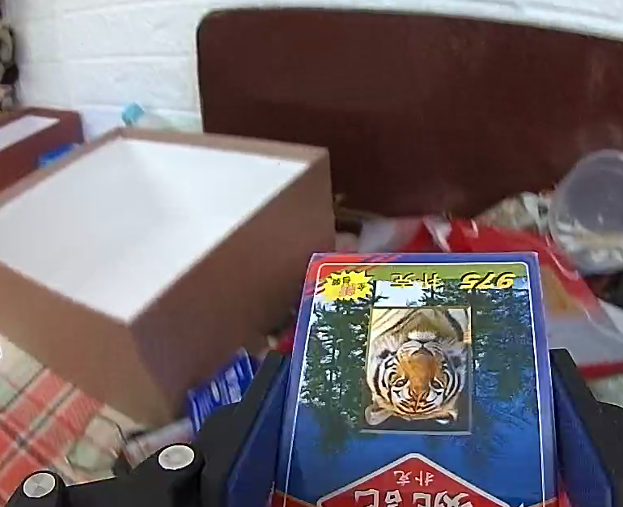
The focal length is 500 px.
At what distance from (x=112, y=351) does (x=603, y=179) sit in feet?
1.22

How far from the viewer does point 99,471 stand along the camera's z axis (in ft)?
1.02

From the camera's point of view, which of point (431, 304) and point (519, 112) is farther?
point (519, 112)

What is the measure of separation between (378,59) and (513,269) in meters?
0.40

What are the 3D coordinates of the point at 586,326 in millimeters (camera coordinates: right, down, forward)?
(178, 50, 288)

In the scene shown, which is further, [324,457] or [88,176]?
[88,176]

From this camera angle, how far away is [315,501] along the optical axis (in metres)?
0.09

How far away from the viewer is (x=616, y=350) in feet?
0.91

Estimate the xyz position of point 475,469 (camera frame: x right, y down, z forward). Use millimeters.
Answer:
(30, 43, 87)

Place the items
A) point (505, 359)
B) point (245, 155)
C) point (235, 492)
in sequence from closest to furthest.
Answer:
point (235, 492), point (505, 359), point (245, 155)

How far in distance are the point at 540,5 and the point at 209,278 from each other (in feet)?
1.19

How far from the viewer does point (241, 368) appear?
0.962ft

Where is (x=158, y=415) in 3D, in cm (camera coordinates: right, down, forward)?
(-10.8, 10.8, 31.8)

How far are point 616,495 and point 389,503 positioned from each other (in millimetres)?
43

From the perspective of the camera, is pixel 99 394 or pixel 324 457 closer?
pixel 324 457

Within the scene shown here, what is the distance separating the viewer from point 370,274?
0.12 meters

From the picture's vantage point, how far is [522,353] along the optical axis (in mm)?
98

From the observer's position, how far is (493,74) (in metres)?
0.41

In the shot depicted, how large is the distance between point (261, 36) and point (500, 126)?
27.5 centimetres

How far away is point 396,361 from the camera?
0.10 metres

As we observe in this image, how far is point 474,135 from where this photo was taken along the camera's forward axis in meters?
0.45

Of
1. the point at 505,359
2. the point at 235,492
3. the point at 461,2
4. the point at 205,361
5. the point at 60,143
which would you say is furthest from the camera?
the point at 60,143

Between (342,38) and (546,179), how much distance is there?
0.24 meters
